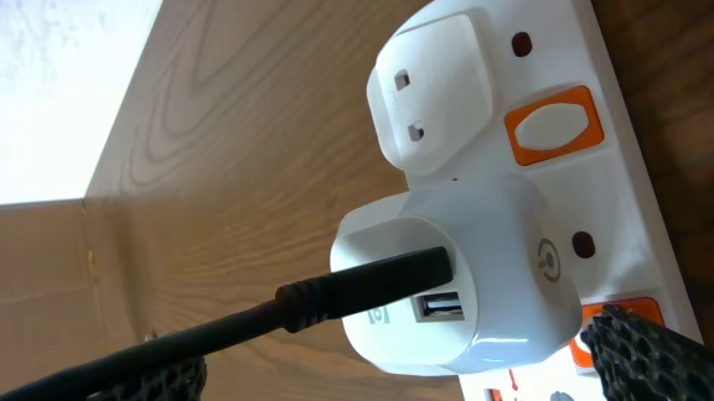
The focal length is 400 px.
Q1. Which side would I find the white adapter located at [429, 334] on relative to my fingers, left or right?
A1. Right for the white adapter located at [429, 334].

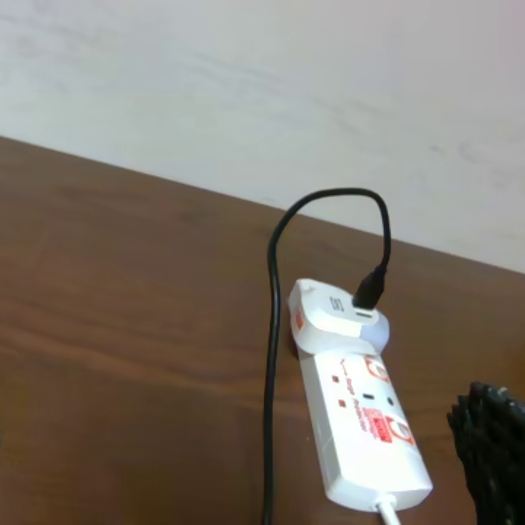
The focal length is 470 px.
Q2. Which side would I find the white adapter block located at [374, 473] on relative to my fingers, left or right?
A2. Right for the white adapter block located at [374, 473].

